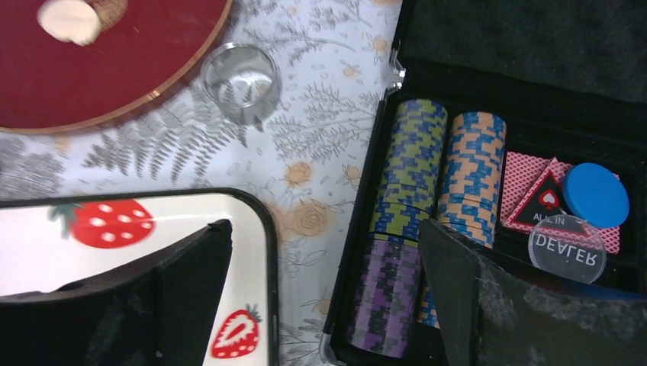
> Is the white strawberry-printed tray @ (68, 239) left or right of the robot hand?
To bring the tool in line with the white strawberry-printed tray, nudge it left.
> Is the dough on the gripper's right or left side?
Compared with the jaws, the dough is off to the left.
> how far ahead along the gripper direction is the white strawberry-printed tray
[mm] Roughly is fine.
To be level with the white strawberry-printed tray, the gripper must still advance 51 millimetres.
> What's the approach-axis offset to the dough from the fingertips, in mm? Roughly is fine.
Ignoring sideways offset, the dough is ahead of the fingertips along the gripper's pointing direction by 243 millimetres.
